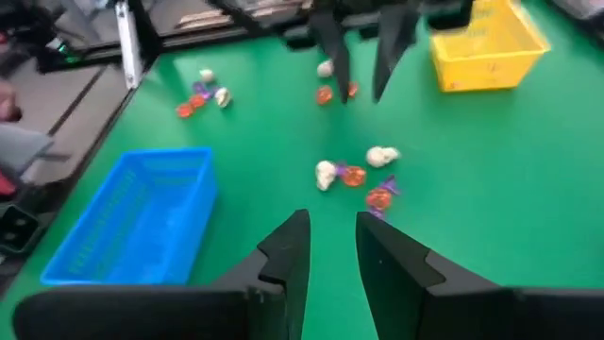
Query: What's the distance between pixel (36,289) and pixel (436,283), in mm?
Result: 414 millimeters.
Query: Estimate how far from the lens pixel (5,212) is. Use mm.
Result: 327 millimeters.
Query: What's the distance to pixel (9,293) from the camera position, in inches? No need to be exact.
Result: 13 inches.
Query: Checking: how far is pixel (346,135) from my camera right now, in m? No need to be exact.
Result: 0.39 meters.
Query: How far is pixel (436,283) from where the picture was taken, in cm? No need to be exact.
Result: 6 centimeters.
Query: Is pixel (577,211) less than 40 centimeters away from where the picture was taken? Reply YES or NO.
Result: YES.
